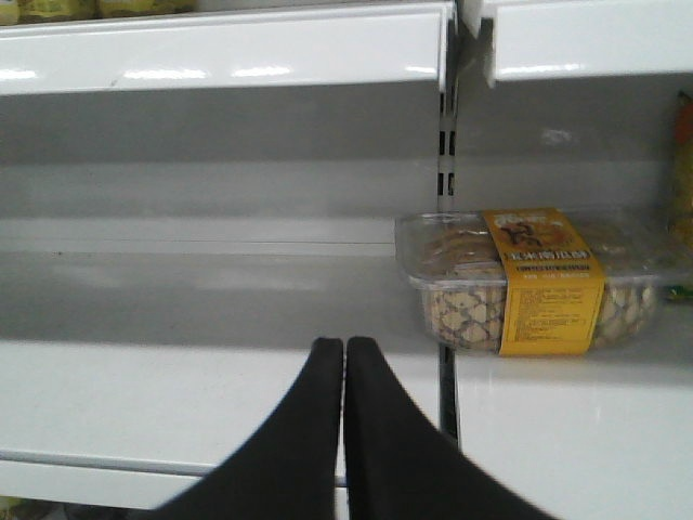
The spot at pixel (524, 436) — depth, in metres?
0.390 m
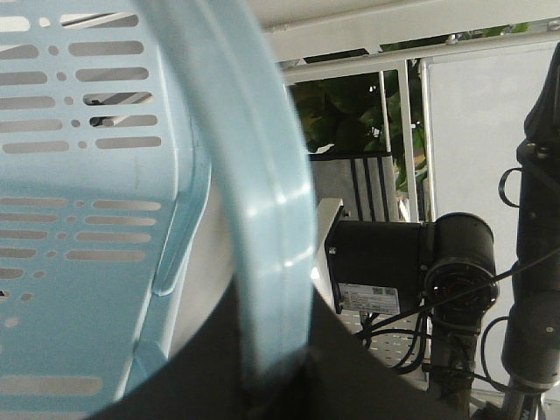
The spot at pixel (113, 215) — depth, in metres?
0.299 m
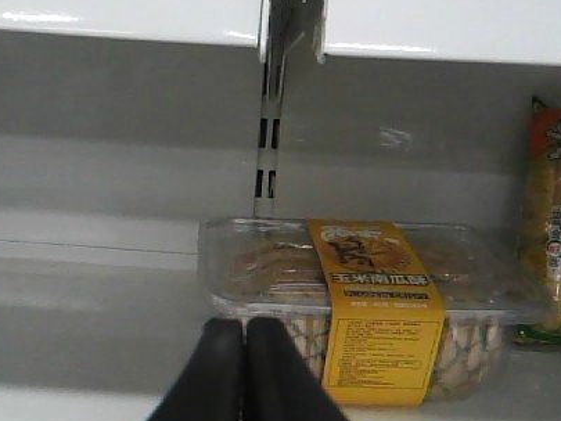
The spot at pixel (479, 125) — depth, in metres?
0.619 m
